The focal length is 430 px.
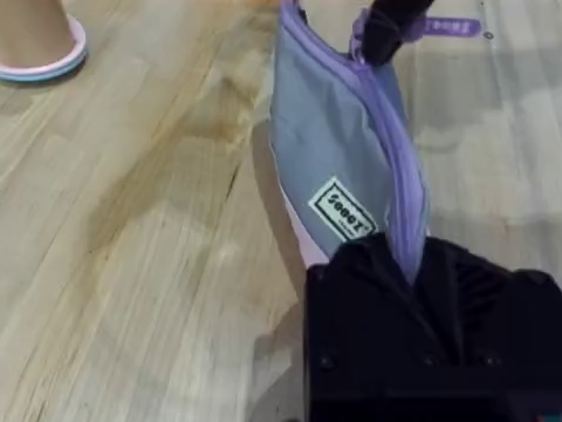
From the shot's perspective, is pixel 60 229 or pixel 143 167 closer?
pixel 60 229

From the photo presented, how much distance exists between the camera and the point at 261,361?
241 mm

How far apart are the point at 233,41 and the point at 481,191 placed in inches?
10.04

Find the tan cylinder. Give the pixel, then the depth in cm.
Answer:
(26, 29), 30.0 cm

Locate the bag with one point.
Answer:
(342, 154)

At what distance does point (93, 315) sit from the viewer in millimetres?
242

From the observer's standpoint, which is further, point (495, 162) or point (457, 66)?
point (457, 66)

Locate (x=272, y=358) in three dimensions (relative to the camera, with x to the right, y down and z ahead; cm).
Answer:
(-0.5, 8.4, 24.3)

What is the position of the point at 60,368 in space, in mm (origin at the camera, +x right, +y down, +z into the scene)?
(-114, 82, 225)

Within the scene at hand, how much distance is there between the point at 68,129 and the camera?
31.2 cm

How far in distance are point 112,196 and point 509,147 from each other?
33.2 cm

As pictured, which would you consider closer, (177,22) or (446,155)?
(446,155)

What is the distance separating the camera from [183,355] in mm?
237

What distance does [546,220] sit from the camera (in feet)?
1.092

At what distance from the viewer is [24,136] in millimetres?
303

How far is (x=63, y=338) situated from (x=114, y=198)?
3.66 inches

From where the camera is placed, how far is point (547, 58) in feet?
1.534

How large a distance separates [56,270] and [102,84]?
15.9 centimetres

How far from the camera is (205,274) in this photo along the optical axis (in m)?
0.265
